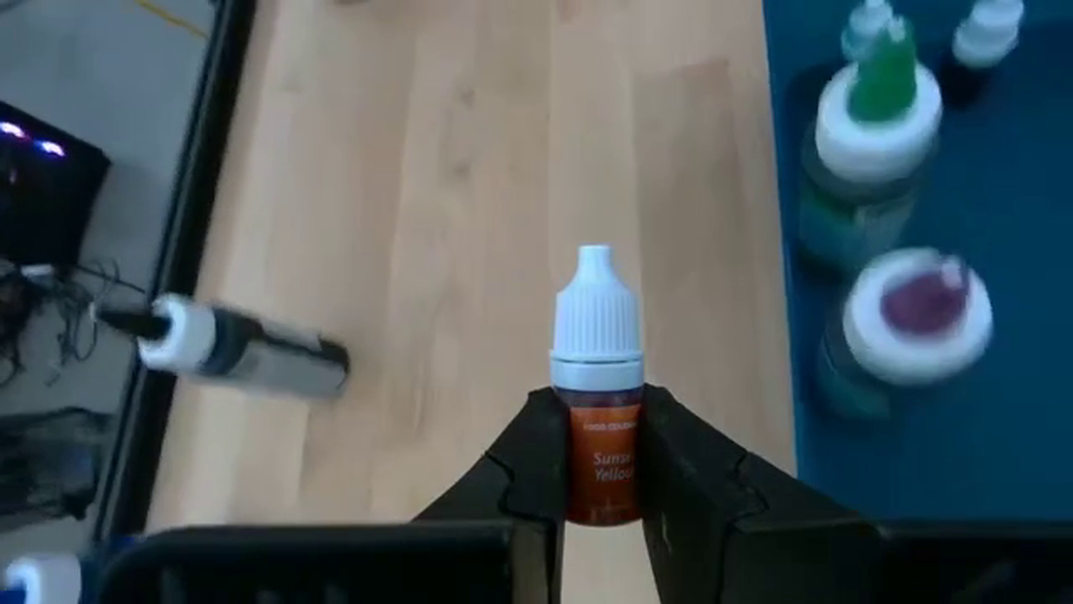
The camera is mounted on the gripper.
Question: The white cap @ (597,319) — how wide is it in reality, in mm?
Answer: 15 mm.

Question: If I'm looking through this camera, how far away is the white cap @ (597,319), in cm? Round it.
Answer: 9 cm.

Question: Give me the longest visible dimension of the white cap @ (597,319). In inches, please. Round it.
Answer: 1 in.

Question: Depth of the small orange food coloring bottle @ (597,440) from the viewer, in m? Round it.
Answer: 0.09 m.

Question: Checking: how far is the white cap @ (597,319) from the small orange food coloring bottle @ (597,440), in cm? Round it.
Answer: 2 cm.

